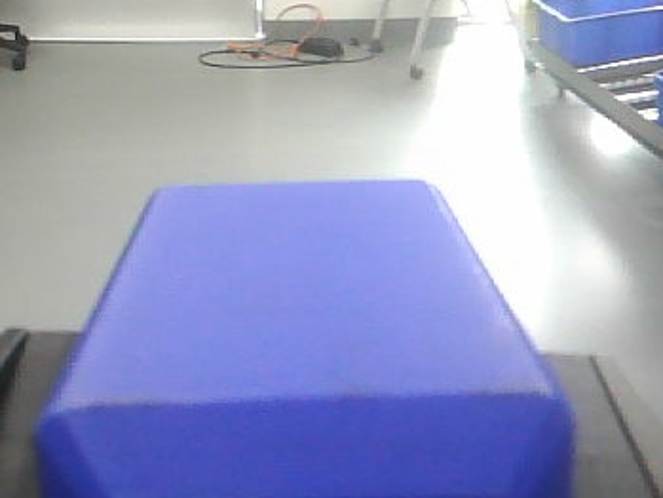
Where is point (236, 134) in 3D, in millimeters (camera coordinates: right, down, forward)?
(-321, -387, 3119)

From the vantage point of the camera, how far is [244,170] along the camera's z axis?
283.4cm

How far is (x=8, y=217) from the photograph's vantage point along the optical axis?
2477 millimetres

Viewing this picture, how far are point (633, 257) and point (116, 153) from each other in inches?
61.70

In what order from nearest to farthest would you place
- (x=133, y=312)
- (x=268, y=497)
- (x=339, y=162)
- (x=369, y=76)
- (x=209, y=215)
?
(x=268, y=497) < (x=133, y=312) < (x=209, y=215) < (x=339, y=162) < (x=369, y=76)

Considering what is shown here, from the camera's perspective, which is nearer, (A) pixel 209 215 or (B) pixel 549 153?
(A) pixel 209 215

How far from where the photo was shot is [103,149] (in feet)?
9.683

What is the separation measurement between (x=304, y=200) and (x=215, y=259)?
1.9 cm

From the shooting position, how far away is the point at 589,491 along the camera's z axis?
0.085m

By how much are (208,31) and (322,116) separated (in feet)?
3.809

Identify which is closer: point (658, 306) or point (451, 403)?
point (451, 403)

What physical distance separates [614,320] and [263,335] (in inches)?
82.92

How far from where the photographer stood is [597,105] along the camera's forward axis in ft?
9.831

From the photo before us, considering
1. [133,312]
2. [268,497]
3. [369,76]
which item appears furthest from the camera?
[369,76]

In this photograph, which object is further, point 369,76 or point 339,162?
point 369,76

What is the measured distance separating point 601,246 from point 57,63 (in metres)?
2.431

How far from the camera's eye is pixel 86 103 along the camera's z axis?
3.376 metres

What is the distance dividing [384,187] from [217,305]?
0.141ft

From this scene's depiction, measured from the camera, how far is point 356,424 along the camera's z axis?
73 mm

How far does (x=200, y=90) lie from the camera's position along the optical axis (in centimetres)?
355.7

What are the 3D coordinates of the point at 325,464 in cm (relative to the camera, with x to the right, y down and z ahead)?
(-0.1, 1.6, 7.0)

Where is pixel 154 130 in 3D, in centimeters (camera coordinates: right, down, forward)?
(-60.1, -40.3, 313.6)

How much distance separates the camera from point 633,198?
8.874ft
